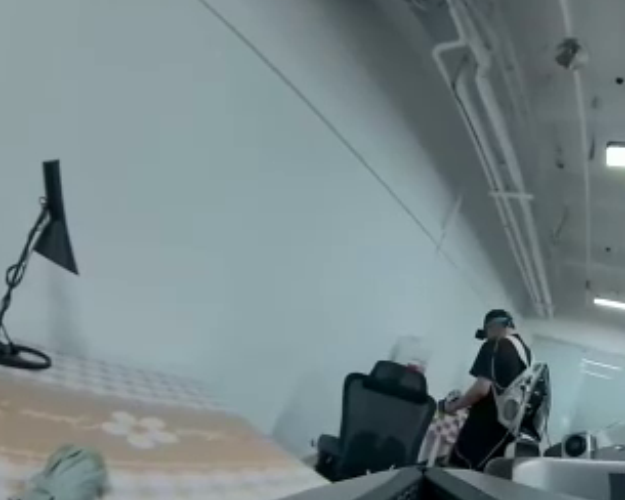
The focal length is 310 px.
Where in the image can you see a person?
(496, 382)

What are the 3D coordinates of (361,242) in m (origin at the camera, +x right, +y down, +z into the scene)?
(0.292, -0.048, 1.899)

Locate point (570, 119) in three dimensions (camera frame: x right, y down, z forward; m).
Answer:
(2.170, -1.325, 2.123)

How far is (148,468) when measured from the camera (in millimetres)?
520

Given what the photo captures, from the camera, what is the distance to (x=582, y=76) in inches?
69.37

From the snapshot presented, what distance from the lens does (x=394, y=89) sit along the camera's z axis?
195.8cm

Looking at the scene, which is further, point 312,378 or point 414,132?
point 414,132

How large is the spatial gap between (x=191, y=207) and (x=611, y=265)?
196.96 inches

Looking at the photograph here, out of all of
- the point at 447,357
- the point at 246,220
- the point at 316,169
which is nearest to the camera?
the point at 246,220

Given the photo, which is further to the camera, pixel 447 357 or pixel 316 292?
pixel 447 357

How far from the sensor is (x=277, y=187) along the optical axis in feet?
5.04

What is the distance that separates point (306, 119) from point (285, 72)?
9.66 inches

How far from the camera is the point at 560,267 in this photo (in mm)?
4067

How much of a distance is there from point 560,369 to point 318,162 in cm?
507.2

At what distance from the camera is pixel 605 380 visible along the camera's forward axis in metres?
3.08

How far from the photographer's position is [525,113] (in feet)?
6.42

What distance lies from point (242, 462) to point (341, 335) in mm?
1217

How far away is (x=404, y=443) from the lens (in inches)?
50.33
